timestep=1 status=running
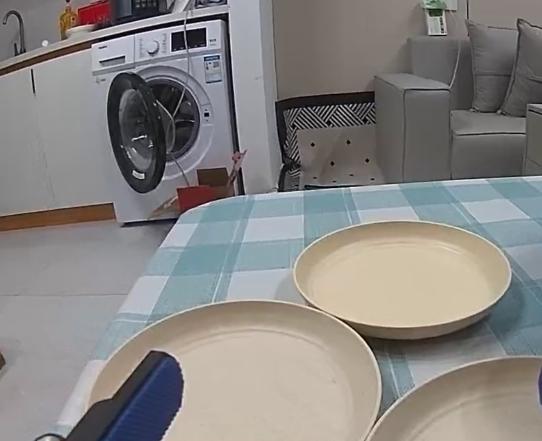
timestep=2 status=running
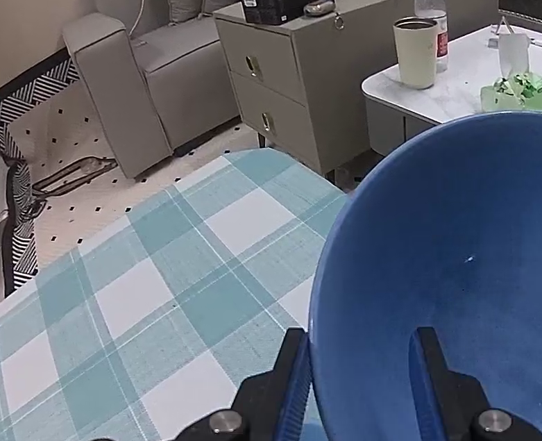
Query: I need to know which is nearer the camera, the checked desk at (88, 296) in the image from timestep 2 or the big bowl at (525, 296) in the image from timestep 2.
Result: the big bowl
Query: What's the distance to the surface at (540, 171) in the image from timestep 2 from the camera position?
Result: 0.5 feet
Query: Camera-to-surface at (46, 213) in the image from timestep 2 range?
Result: 5.0 feet
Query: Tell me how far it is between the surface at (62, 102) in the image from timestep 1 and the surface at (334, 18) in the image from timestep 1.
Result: 4.7 feet
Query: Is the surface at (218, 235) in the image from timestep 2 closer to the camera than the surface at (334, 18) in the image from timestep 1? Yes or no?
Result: yes
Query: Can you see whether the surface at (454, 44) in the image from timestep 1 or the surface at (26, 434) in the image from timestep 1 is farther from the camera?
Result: the surface at (454, 44) in the image from timestep 1
